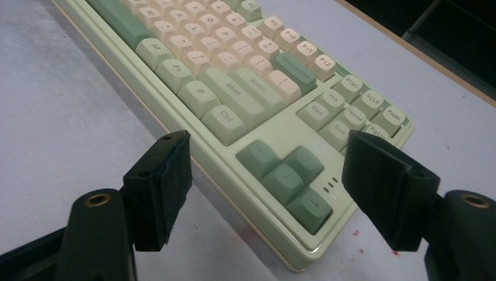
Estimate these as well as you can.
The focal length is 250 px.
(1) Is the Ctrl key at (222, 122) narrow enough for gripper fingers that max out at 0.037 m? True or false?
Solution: True.
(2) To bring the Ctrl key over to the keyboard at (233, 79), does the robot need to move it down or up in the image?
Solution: Up.
